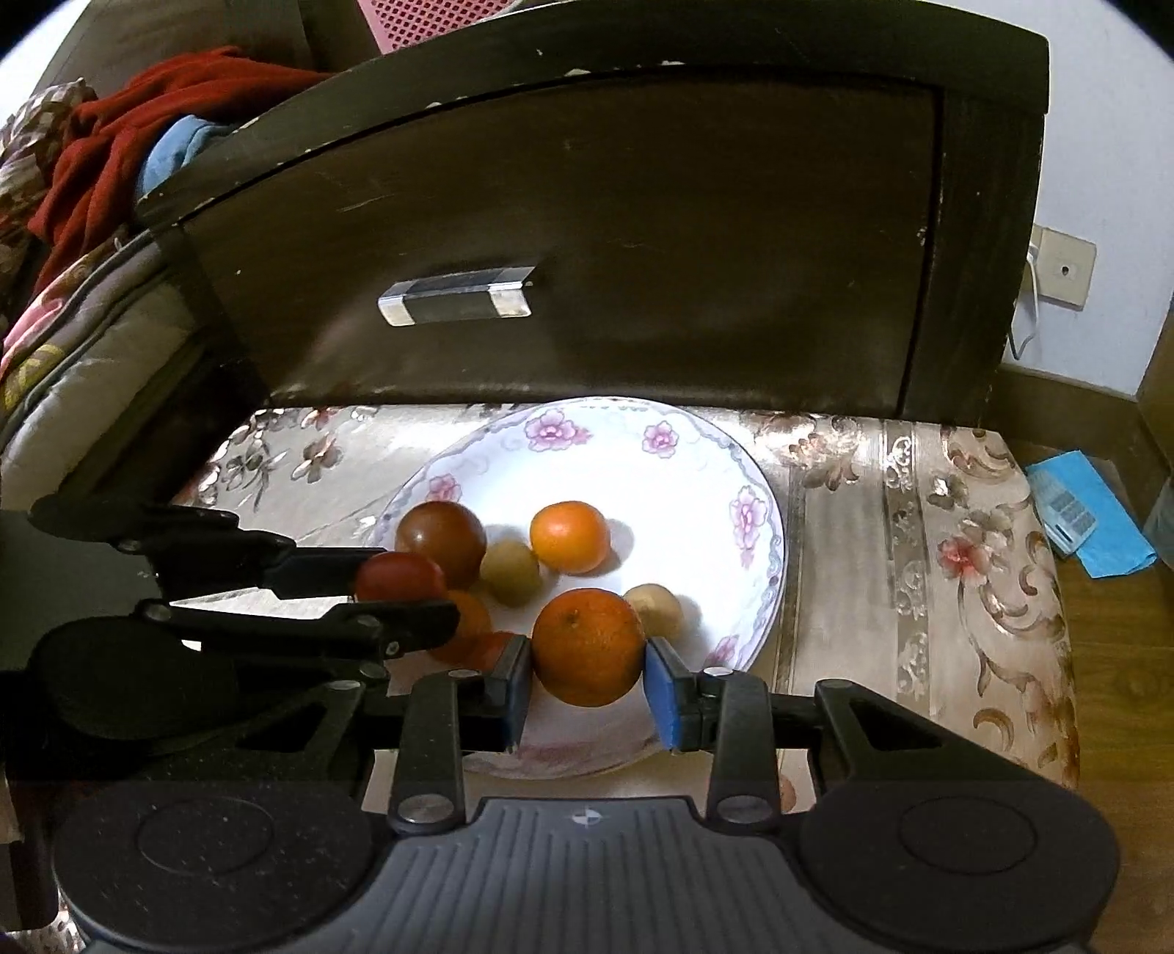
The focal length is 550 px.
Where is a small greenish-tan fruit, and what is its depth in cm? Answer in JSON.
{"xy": [512, 573], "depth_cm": 22.3}
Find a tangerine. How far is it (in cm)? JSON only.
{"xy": [571, 536], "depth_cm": 21.9}
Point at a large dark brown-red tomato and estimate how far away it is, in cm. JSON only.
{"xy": [441, 540], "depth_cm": 21.8}
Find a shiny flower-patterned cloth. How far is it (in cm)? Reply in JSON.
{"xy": [918, 514], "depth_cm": 21.9}
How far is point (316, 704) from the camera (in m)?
0.077
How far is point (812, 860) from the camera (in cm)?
4.6
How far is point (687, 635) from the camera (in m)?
0.200
